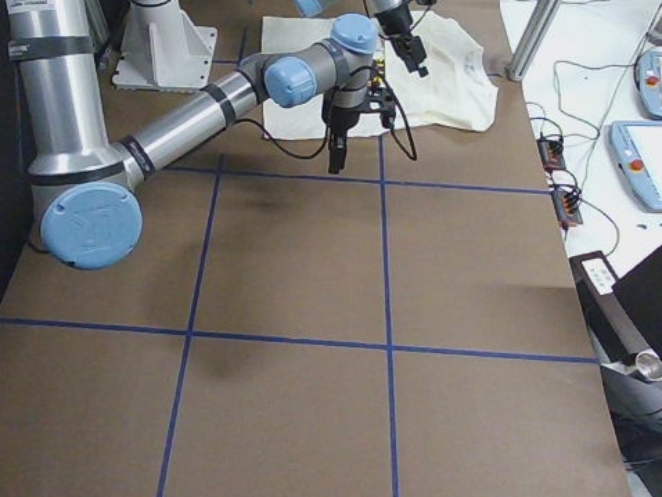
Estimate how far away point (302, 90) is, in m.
0.782
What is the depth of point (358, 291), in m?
1.074
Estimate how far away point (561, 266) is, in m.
1.112
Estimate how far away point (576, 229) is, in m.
1.282
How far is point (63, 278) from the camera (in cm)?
109.0
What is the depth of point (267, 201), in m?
1.202
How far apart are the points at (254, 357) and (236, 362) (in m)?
0.036
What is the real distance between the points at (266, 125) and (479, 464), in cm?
87.5
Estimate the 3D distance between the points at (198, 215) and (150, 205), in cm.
11.8
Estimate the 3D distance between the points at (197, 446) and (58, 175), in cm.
57.2
